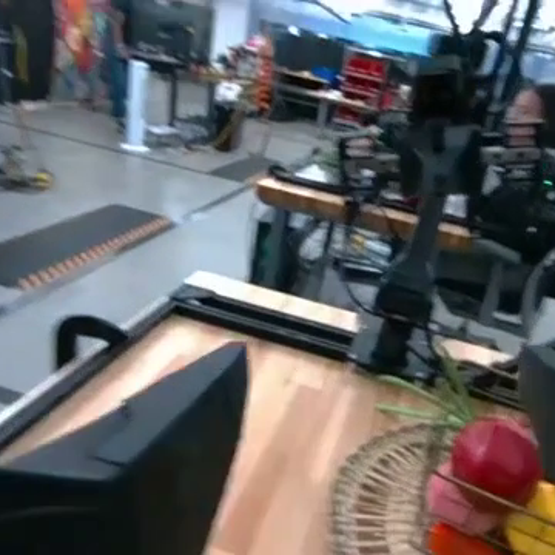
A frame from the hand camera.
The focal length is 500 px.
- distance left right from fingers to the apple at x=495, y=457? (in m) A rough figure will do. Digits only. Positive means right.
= 0.12
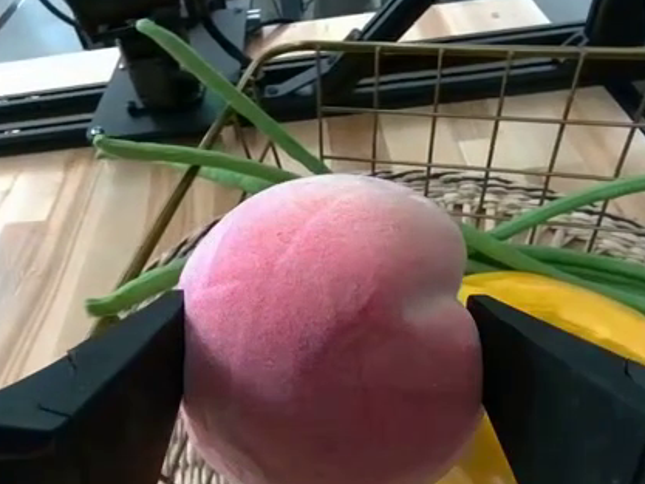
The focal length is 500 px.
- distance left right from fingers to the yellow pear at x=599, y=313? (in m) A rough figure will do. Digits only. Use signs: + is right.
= 0.12
